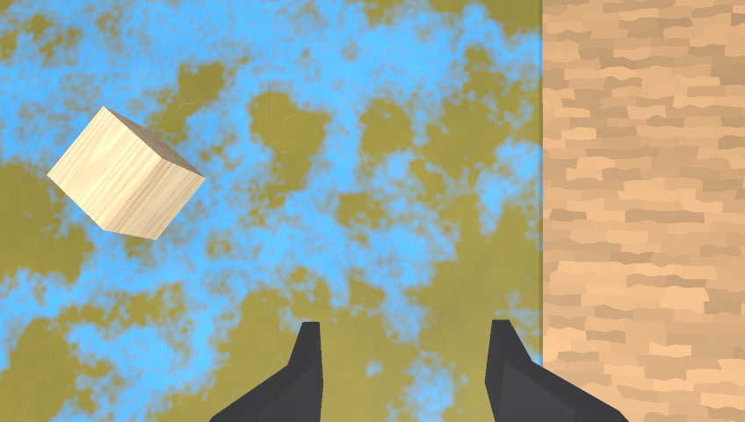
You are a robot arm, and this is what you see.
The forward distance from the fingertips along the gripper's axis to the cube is 126mm.
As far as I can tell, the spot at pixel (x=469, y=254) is 266mm from the camera.
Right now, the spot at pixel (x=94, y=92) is 267mm from the gripper tips.
